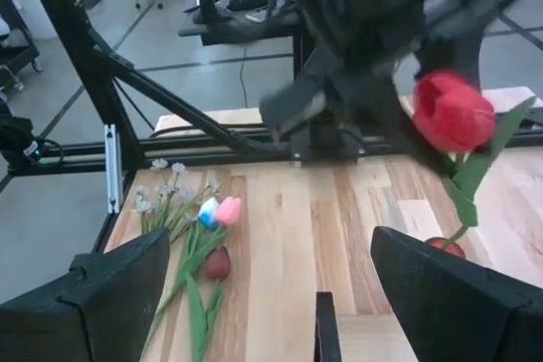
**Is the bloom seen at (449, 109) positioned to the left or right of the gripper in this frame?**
Right, as far as I can tell.

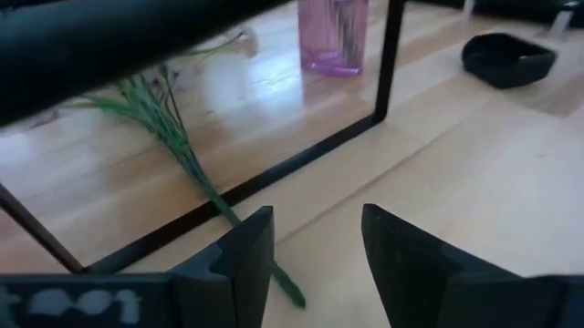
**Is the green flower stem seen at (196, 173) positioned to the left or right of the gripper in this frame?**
Left, as far as I can tell.

